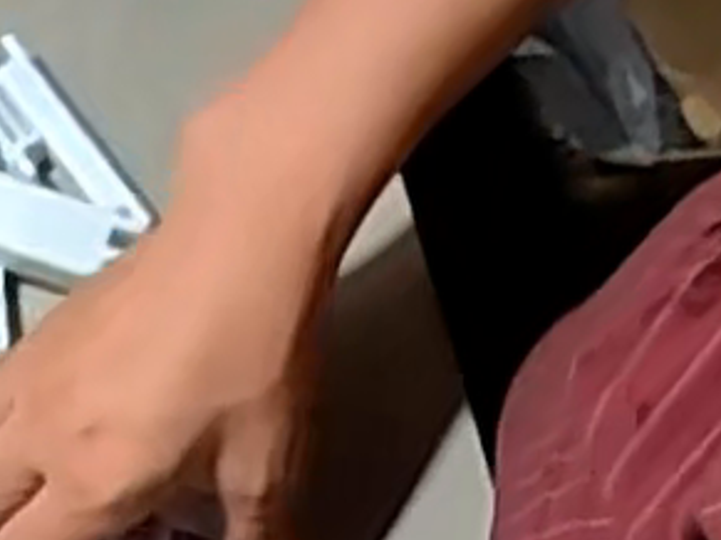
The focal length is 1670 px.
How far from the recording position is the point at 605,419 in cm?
35.1

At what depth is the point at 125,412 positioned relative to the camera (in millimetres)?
470

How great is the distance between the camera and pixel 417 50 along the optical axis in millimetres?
466

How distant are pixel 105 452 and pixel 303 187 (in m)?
0.093

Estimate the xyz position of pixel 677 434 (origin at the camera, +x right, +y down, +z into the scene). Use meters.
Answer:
(0.063, 0.032, 0.337)

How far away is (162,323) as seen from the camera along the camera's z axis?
18.57 inches

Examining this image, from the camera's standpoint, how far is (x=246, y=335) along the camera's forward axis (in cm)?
47.1

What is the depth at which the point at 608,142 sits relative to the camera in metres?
1.053

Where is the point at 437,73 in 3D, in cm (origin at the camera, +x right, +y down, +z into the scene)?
(2.2, -5.5, 46.9)

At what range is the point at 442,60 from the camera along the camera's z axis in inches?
18.41

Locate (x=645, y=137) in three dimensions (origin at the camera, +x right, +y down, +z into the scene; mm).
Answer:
(178, -83, 1052)

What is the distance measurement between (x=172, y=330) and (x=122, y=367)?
0.70 inches

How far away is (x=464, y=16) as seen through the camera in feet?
1.523

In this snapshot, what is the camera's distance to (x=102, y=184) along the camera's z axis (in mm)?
577
